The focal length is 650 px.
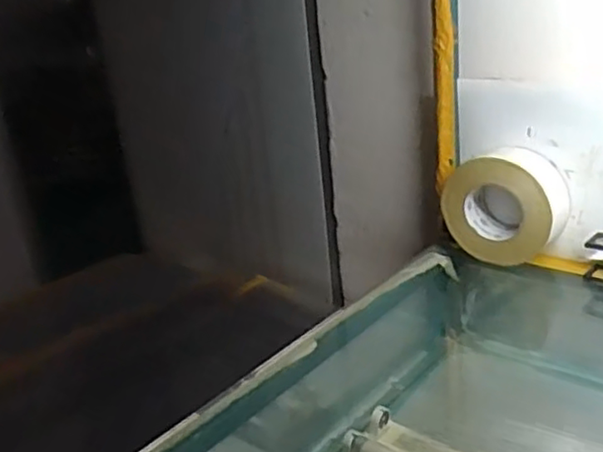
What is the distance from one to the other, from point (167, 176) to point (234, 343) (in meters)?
0.53

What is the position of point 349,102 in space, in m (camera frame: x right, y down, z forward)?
(0.078, -0.202, 1.068)

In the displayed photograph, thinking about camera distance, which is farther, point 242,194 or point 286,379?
point 242,194

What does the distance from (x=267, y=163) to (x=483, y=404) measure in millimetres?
618

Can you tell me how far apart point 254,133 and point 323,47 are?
0.29 meters

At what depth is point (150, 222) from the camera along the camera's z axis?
166.2 centimetres

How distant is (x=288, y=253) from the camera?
1371 millimetres

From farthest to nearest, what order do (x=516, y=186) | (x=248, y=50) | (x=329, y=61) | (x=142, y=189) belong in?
1. (x=142, y=189)
2. (x=248, y=50)
3. (x=329, y=61)
4. (x=516, y=186)

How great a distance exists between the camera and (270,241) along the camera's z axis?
139.4cm

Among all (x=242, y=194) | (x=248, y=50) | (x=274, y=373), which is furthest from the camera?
(x=242, y=194)

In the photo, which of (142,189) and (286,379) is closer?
(286,379)

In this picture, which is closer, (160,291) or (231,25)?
(231,25)

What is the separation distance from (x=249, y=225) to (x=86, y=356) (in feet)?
1.42

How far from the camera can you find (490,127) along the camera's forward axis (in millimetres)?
874

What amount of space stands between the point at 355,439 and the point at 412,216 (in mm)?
428

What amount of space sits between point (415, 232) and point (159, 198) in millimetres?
754

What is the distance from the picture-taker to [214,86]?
134.1cm

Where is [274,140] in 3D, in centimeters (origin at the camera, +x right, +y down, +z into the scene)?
(-5.5, -16.9, 129.4)

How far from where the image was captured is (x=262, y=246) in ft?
4.62

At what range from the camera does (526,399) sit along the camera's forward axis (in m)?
0.98

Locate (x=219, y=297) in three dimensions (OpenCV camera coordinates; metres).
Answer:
(-0.169, 0.146, 1.336)

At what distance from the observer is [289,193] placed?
1320mm

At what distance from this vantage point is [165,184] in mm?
1548
